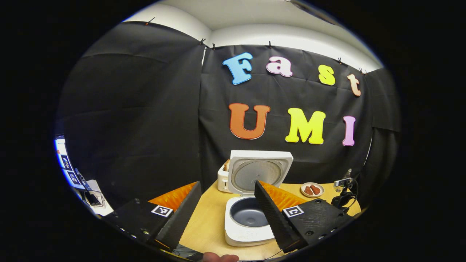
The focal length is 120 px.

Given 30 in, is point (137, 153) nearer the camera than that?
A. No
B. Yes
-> B.
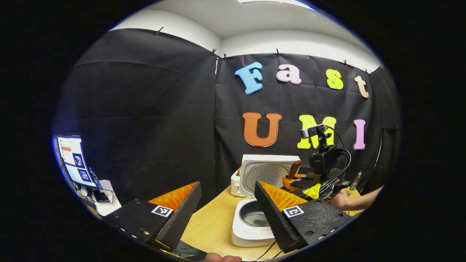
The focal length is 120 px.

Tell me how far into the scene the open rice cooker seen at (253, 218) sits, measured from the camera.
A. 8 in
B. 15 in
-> B.
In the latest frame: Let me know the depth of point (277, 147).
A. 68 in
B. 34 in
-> B.
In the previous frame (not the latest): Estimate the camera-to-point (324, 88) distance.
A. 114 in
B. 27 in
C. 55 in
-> B.
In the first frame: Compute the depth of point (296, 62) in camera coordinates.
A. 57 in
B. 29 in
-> B.
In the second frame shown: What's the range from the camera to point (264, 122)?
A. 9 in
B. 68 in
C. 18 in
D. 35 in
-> D.
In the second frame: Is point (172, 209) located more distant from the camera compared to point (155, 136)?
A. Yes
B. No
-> B.
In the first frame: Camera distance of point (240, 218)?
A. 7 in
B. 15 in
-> B.
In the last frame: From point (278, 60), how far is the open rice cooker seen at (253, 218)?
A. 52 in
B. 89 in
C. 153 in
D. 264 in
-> A.
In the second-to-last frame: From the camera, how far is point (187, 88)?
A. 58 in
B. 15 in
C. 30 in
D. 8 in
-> C.
